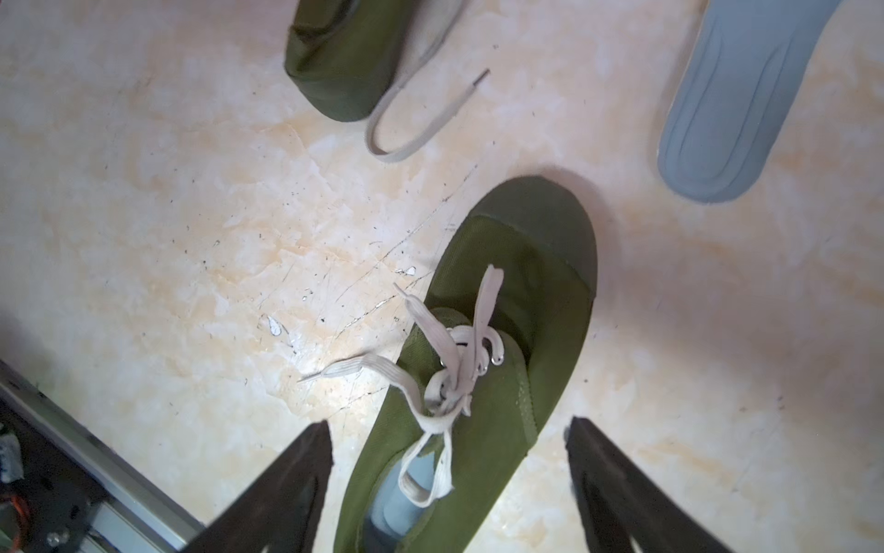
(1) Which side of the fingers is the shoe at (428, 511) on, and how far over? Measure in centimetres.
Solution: Around 1.0 centimetres left.
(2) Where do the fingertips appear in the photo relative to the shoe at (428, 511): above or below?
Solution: In the photo, the fingertips are above the shoe at (428, 511).
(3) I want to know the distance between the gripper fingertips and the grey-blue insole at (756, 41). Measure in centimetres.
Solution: About 31.0 centimetres straight-line.
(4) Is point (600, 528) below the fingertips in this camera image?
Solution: Yes.
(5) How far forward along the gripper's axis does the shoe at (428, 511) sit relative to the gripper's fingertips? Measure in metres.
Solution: 0.040 metres forward.
